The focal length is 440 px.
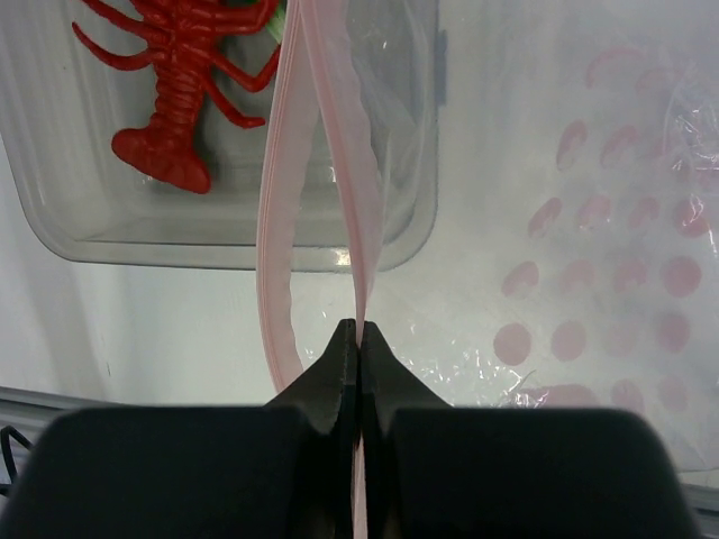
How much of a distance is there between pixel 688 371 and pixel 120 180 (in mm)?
484

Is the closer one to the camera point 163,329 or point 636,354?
point 636,354

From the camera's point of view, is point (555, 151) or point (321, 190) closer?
point (555, 151)

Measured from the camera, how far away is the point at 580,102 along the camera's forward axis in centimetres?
28.1

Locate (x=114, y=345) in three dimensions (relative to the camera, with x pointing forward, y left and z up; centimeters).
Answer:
(46.2, 26.5, -7.5)

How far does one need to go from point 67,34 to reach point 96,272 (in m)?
0.21

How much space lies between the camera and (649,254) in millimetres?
294

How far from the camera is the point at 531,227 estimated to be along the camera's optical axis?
310mm

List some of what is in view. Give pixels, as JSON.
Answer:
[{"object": "pink zipper", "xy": [362, 191]}]

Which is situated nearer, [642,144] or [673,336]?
[642,144]

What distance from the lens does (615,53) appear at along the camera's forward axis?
268mm

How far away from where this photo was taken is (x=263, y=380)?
41.7 cm

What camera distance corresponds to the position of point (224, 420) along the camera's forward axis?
0.112 feet

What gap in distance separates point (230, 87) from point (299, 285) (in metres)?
0.17

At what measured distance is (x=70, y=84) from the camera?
0.38m

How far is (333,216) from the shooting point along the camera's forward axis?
35.0 cm

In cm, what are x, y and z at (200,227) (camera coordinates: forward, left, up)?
(38.8, 14.5, 4.2)

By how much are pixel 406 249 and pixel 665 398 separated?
0.22m
